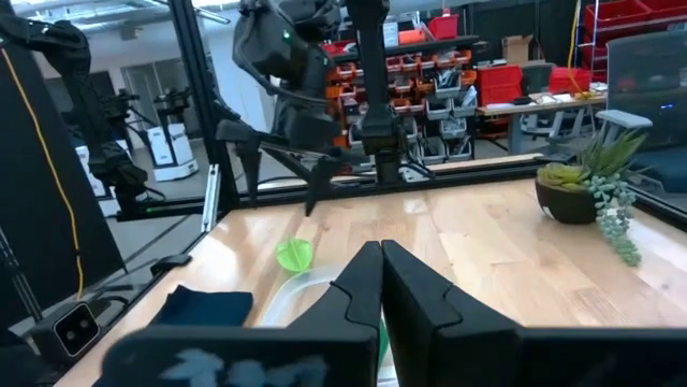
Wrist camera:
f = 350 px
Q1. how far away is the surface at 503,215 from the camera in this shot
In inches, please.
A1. around 22.0in

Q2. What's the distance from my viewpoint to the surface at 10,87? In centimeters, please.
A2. around 195.6cm

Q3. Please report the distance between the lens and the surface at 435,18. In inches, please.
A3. around 83.7in

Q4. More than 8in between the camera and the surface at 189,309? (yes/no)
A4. yes

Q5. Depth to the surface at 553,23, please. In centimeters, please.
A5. around 360.7cm

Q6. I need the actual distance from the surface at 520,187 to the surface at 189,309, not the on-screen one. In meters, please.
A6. around 0.598m

